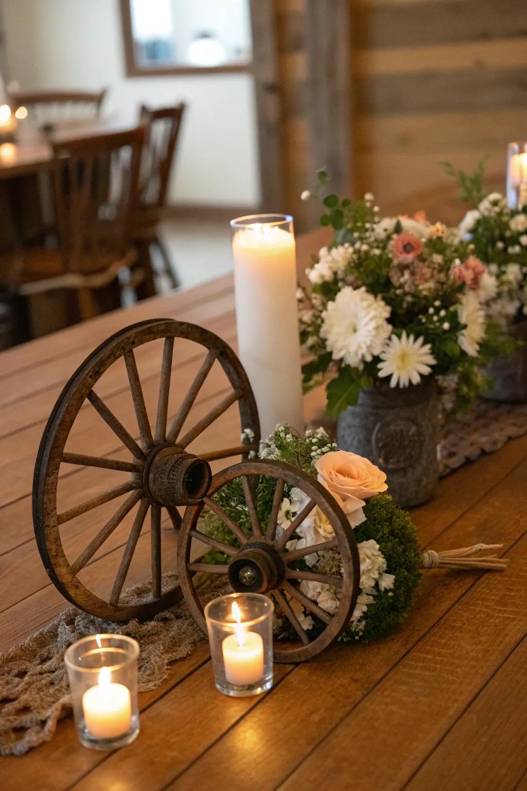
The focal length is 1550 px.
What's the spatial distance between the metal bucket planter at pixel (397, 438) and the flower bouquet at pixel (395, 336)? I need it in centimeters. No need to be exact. 9 cm.
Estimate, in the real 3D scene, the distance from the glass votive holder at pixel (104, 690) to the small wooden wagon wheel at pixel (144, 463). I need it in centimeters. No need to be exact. 19 cm.
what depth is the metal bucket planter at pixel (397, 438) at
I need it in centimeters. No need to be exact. 130 cm.
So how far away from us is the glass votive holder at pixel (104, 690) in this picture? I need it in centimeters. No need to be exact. 101 cm.
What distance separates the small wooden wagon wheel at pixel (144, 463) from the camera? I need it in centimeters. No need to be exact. 114 cm.
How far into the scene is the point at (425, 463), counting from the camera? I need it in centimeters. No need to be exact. 131 cm.
